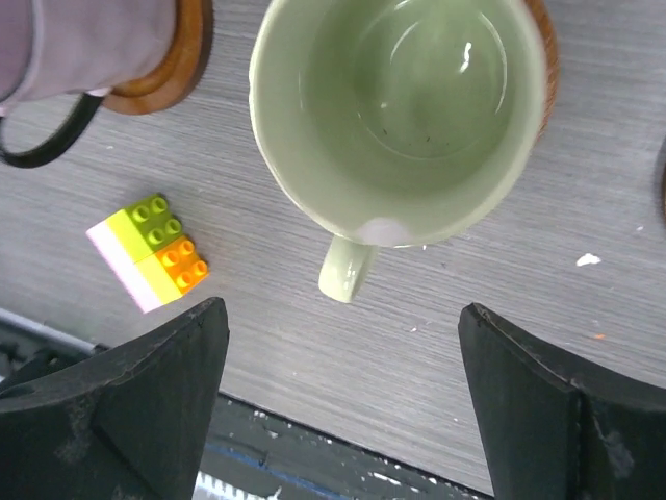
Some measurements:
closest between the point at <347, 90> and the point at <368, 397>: The point at <347, 90>
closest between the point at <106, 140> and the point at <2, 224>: The point at <106, 140>
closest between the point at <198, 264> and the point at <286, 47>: The point at <286, 47>
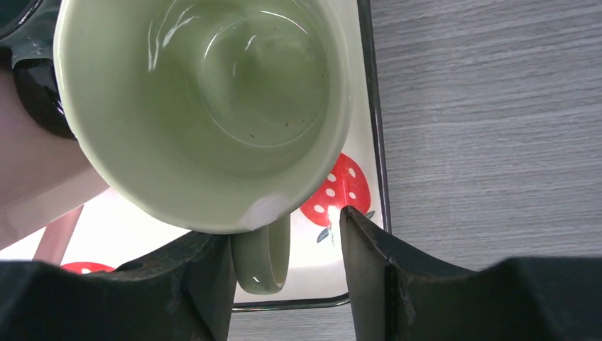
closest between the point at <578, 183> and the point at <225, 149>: The point at <225, 149>
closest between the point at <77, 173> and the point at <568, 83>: The point at <77, 173>
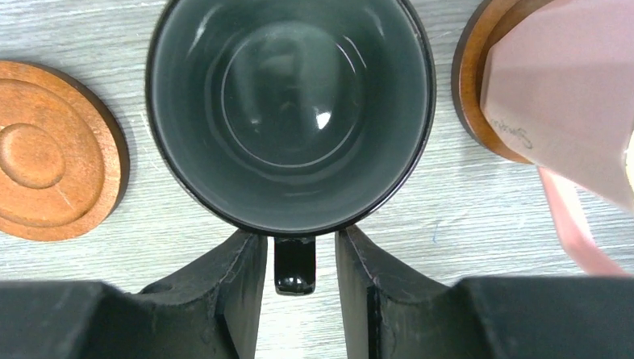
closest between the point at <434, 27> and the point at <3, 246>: The point at <434, 27>
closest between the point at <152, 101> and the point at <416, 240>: The point at <152, 101>
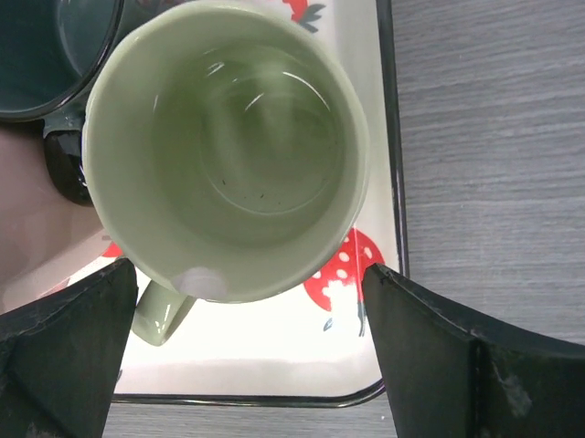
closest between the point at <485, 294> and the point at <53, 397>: The point at <53, 397>
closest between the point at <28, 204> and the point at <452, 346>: The point at <452, 346>
